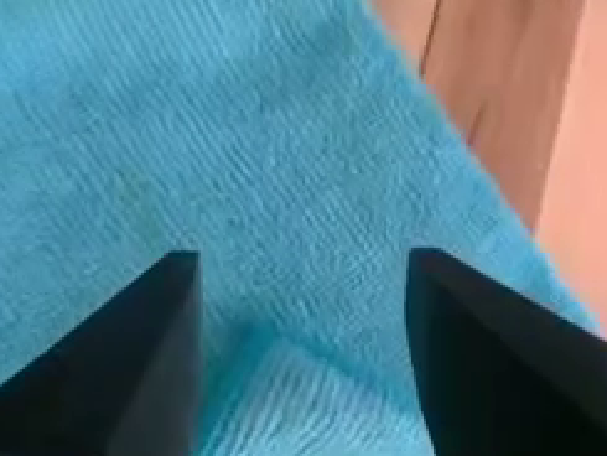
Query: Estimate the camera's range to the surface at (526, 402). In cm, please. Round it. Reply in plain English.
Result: From where the picture was taken, the surface at (526, 402) is about 8 cm away.
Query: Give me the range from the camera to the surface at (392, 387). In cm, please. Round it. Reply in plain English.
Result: The depth of the surface at (392, 387) is 19 cm.
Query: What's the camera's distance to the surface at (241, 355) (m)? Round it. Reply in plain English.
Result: The z-distance from the camera to the surface at (241, 355) is 0.17 m.
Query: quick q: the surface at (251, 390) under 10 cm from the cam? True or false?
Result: false
